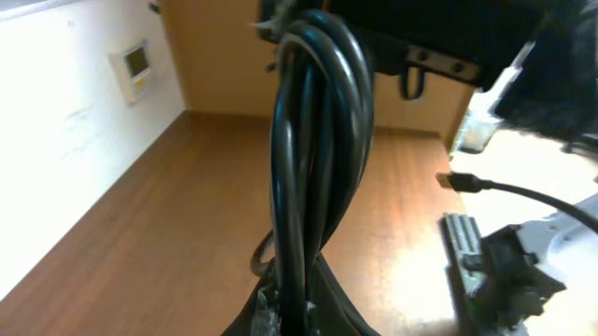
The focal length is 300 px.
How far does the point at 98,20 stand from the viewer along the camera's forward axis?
0.624m

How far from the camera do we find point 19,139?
0.494 metres

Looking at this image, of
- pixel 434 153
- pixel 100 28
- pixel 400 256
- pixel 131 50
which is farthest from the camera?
pixel 434 153

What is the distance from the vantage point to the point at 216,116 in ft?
3.180

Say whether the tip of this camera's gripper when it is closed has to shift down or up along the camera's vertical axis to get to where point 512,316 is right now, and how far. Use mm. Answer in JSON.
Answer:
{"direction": "down", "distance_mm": 169}

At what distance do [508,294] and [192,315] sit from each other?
44.6 centimetres

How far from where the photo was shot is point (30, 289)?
1.657 ft

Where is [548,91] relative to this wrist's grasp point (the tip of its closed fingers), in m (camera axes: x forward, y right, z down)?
(0.045, 0.117, -0.070)

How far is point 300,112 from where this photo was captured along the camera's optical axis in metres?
0.071

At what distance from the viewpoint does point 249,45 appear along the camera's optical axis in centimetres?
84.3

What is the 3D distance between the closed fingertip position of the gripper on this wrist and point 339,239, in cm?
51.1

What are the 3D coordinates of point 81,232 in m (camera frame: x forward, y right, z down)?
(0.599, -0.434, 0.128)

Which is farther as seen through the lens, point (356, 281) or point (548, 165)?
point (548, 165)

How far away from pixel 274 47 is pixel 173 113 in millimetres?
372

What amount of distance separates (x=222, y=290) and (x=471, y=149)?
2.261m

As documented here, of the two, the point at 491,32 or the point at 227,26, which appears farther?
the point at 227,26

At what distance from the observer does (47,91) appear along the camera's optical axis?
0.532m

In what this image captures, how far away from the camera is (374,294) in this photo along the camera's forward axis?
50.1cm

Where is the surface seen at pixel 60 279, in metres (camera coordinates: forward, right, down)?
(0.521, -0.415, 0.193)

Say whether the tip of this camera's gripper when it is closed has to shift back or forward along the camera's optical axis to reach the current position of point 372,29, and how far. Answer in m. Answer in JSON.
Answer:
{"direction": "forward", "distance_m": 0.063}

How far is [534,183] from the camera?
2.038 meters

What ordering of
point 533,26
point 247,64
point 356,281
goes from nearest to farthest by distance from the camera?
point 533,26 → point 356,281 → point 247,64

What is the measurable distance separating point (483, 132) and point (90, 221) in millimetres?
2334

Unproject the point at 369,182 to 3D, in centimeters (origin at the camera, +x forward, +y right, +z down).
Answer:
(72.1, 16.6, 3.3)

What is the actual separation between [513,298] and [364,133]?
0.429m

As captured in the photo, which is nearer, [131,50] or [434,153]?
[131,50]

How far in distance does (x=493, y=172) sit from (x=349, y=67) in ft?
8.055
